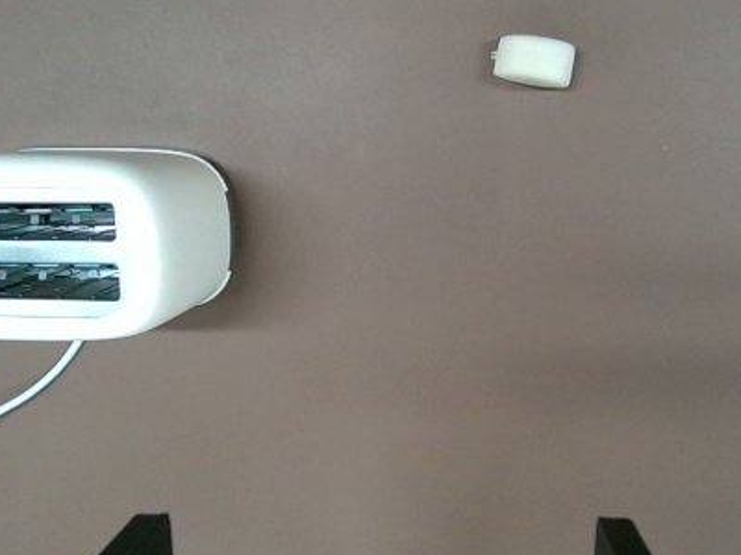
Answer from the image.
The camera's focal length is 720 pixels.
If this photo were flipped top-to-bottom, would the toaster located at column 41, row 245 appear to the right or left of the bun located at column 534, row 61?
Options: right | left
left
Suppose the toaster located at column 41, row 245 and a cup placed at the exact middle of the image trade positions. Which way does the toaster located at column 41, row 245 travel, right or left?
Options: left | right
right
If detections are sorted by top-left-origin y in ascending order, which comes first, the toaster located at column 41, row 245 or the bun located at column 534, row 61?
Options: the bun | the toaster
the bun
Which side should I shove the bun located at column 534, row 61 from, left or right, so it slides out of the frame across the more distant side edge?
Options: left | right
right
